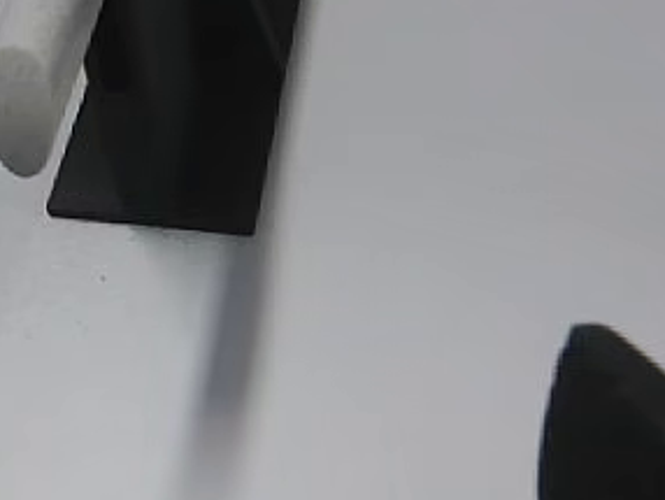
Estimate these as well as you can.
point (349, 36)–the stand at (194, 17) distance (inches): 3.3
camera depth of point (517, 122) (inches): 17.4
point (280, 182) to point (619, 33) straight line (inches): 6.1
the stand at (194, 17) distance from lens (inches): 16.1
